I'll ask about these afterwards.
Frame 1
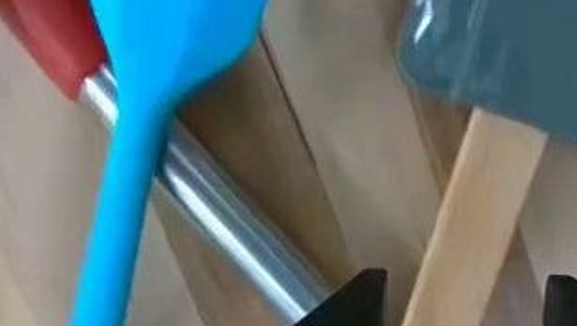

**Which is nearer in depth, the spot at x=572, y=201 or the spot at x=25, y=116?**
spot at x=572, y=201

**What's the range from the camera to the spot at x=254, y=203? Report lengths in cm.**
14.9

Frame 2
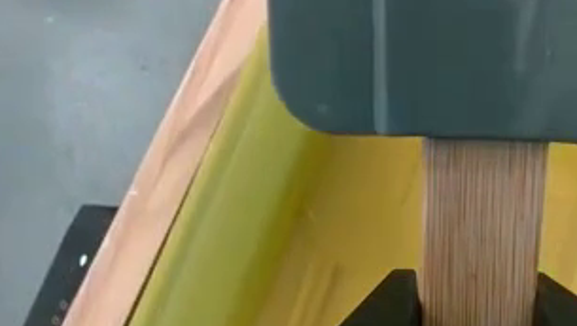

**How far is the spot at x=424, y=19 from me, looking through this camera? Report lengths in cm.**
8.0

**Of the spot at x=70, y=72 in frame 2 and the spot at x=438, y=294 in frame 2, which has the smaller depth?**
spot at x=438, y=294 in frame 2

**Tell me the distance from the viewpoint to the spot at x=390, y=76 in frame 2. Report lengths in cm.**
8.2

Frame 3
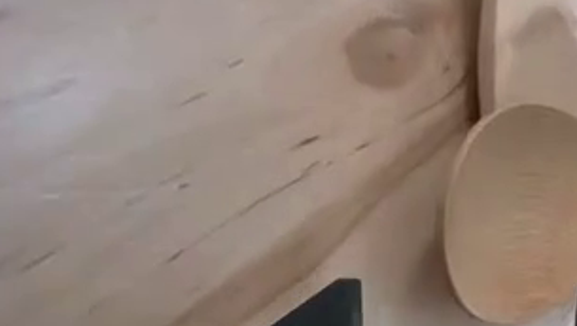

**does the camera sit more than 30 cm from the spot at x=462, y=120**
No

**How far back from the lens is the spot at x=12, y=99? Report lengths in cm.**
10.2

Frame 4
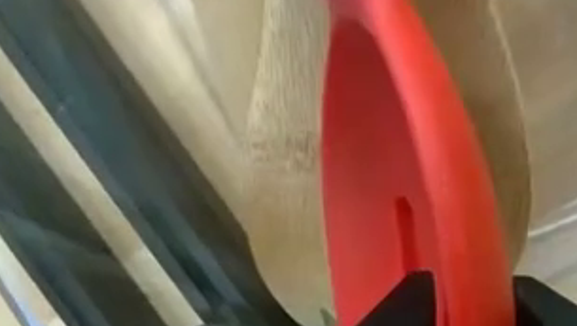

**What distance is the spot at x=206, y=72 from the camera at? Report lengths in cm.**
20.7

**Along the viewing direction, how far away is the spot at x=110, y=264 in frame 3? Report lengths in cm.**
10.9

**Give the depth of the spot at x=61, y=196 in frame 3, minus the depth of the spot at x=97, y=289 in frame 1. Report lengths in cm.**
-4.4

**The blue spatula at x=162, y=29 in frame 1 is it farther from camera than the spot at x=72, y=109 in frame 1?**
No

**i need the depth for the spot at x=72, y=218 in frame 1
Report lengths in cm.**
16.9

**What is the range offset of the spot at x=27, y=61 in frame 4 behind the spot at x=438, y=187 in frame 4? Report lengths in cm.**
14.6

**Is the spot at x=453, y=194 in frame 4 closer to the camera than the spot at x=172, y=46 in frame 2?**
Yes

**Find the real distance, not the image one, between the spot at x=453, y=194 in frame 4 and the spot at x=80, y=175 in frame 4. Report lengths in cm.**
18.2

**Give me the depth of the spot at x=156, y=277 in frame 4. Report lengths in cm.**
22.8

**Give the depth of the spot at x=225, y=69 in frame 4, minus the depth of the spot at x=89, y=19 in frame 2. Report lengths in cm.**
-104.1

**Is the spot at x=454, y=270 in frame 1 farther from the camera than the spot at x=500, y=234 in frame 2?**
Yes

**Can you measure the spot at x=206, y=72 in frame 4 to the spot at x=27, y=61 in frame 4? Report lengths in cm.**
6.6

